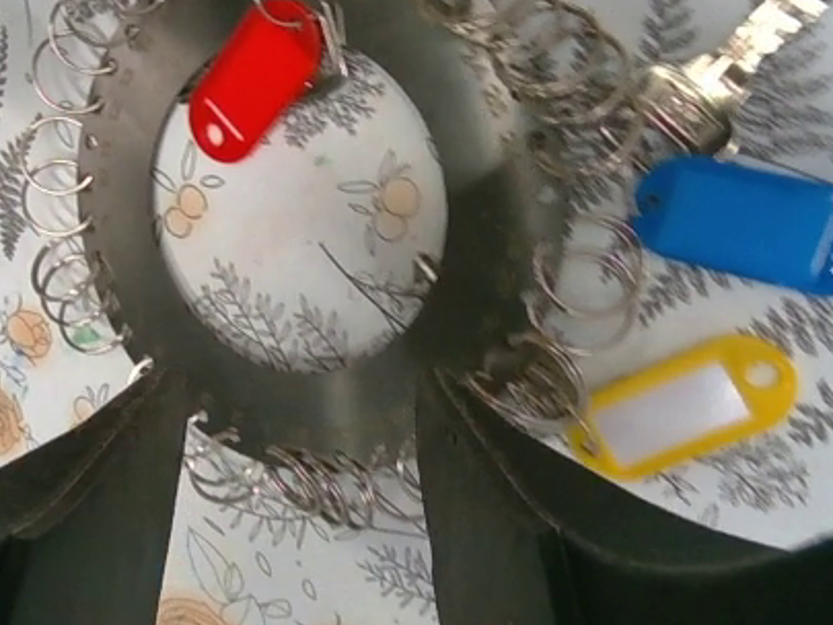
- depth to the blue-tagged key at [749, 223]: 6.3 in
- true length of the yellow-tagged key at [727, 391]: 1.9 in
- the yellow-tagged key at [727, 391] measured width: 0.9 in
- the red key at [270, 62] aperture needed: 0.9 in
